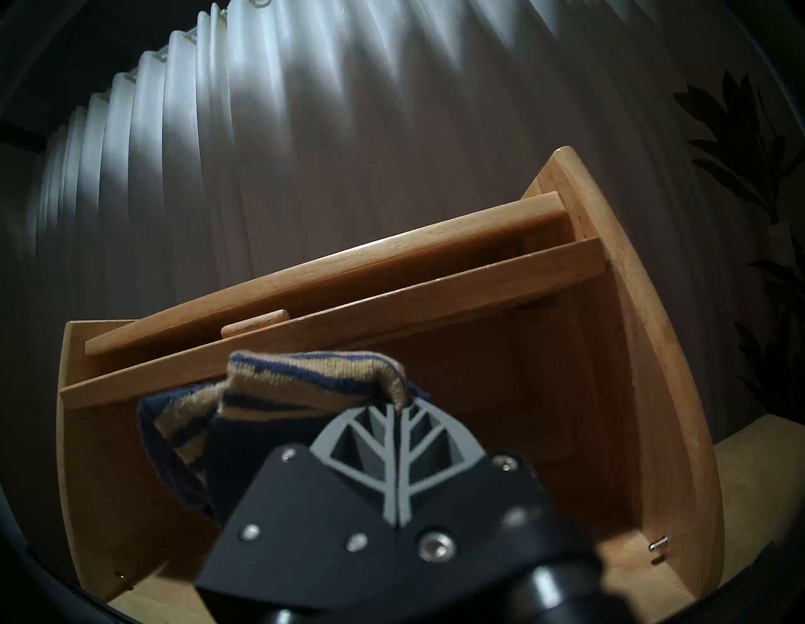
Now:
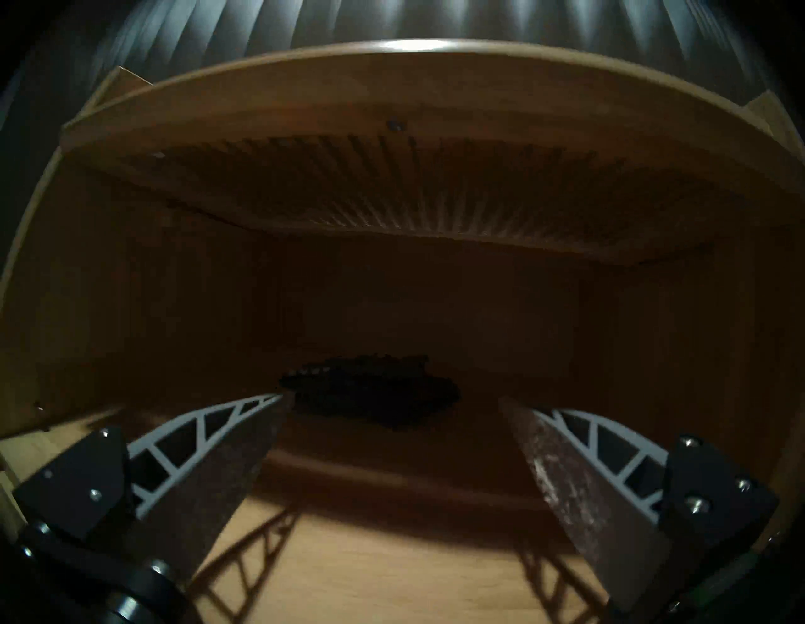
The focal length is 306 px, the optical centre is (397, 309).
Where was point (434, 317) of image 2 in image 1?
hidden
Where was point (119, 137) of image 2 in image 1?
[105, 400]
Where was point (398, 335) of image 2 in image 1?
hidden
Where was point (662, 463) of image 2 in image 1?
on the gripper
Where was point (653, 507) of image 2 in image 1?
on the gripper
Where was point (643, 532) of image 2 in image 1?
on the gripper
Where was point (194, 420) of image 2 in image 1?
on the gripper
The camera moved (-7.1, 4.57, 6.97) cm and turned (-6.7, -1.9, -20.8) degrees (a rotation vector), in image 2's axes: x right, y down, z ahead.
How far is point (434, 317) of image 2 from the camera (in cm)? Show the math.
Match in image 1: hidden, so can't triangulate
Estimated depth ≈ 38.6 cm
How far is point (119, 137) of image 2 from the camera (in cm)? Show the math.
Match in image 1: (105, 400)
Lens distortion: too large to triangulate
Estimated depth ≈ 11.0 cm
